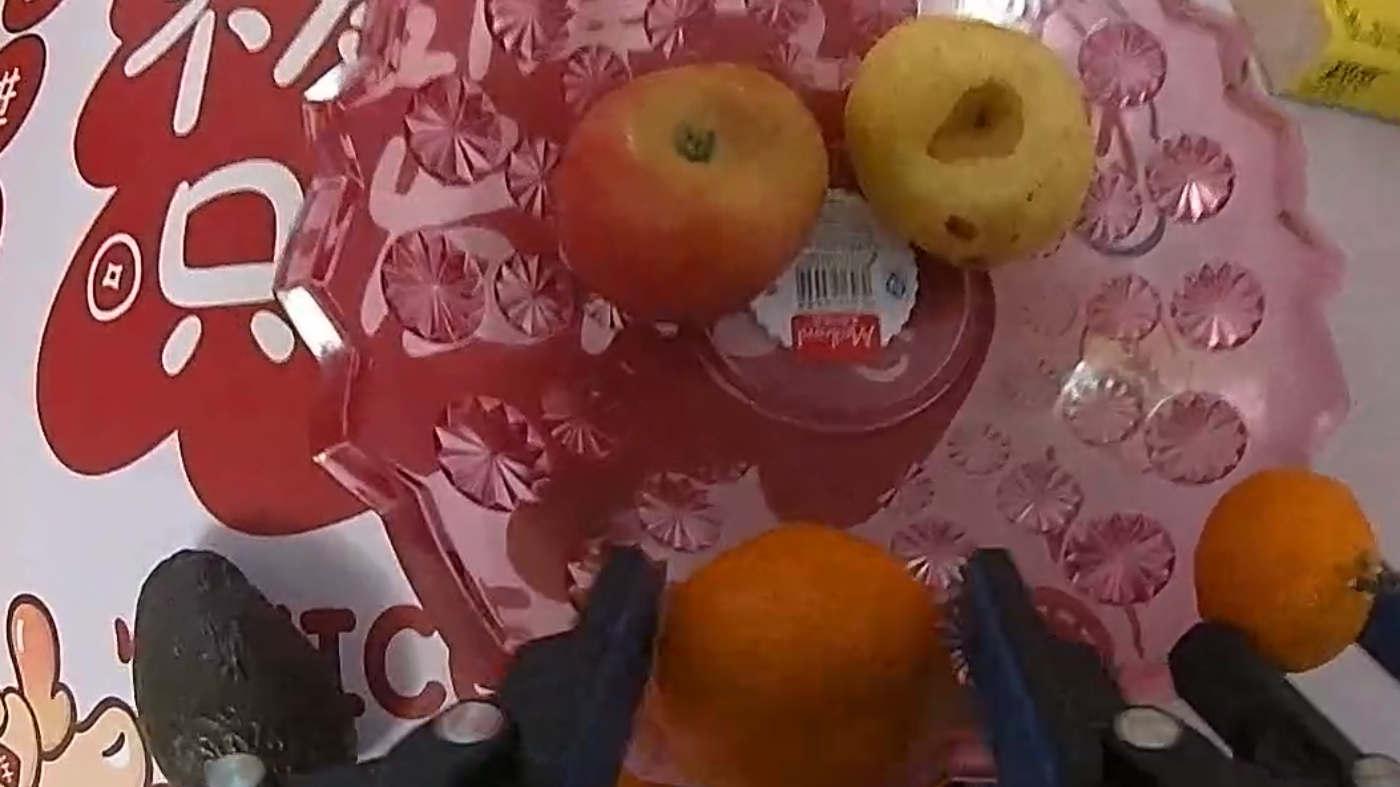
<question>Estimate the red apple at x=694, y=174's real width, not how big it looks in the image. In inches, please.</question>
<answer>2.4 in</answer>
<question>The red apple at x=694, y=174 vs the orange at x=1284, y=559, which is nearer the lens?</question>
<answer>the orange</answer>
